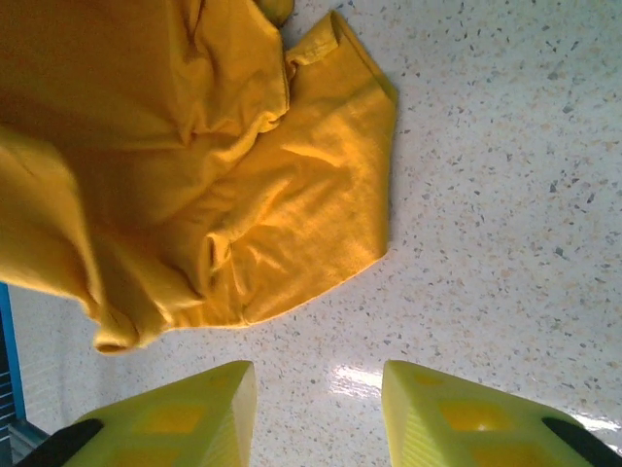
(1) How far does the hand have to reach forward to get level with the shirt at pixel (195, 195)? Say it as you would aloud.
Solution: two hundred eleven millimetres
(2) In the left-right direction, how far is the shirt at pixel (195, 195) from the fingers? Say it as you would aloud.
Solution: ninety-three millimetres to the left
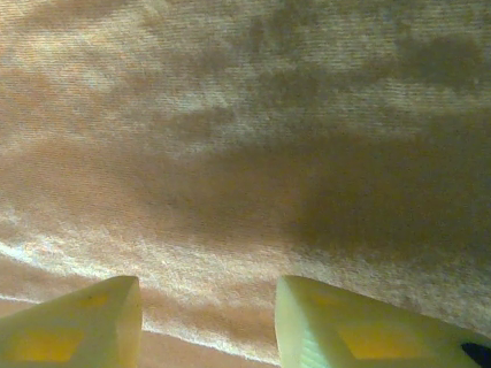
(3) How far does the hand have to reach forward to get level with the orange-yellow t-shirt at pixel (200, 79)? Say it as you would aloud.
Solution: twenty-two millimetres
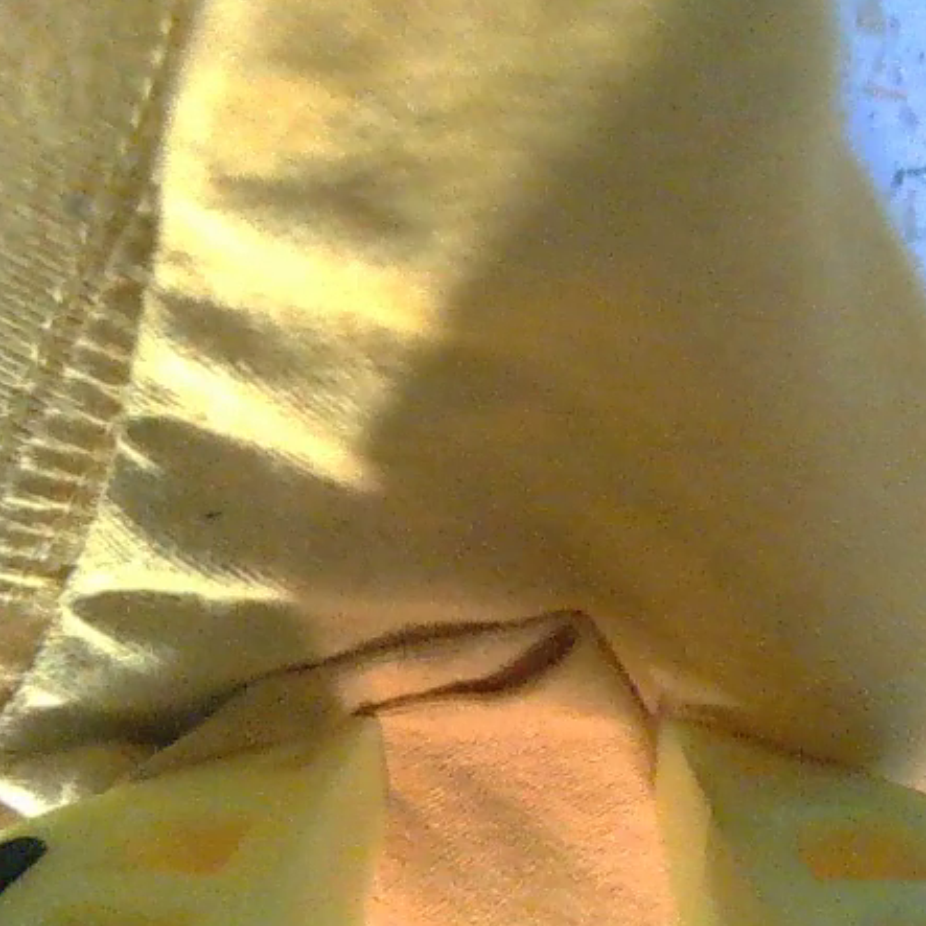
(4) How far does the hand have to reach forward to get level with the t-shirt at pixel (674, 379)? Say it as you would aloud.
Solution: eleven millimetres
